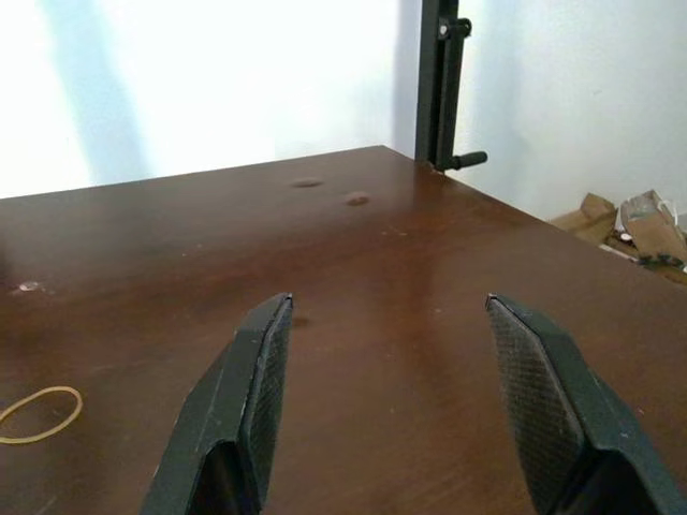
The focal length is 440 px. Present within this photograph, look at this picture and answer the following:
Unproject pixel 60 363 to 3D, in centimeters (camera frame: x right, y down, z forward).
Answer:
(-19.6, 7.7, 30.2)

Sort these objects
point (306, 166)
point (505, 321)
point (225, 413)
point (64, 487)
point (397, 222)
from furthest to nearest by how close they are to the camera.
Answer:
point (306, 166) > point (397, 222) > point (64, 487) > point (505, 321) > point (225, 413)

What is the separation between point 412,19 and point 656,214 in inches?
34.21

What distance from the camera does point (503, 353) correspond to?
0.102 meters

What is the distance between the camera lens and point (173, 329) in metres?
0.332

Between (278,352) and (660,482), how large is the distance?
6.6 centimetres

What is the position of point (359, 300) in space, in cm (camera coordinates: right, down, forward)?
(1.3, 4.0, 35.9)

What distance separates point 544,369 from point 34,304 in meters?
0.414

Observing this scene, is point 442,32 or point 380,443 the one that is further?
point 442,32

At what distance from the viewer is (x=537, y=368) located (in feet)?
0.272

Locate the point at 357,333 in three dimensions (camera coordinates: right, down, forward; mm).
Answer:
(11, 60, 321)

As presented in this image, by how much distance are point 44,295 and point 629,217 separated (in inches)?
53.88

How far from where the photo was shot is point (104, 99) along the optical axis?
0.681 metres

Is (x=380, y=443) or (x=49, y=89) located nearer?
(x=380, y=443)

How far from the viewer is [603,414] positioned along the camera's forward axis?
70mm

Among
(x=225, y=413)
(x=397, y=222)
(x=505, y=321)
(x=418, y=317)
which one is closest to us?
(x=225, y=413)

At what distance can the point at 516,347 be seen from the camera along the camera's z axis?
0.094 m

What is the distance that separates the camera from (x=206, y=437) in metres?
0.067

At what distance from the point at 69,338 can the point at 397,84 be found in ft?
2.477

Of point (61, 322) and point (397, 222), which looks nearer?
point (61, 322)

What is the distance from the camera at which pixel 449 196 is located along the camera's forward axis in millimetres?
555

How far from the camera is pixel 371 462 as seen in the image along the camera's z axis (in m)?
0.226

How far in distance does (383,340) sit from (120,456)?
174 mm
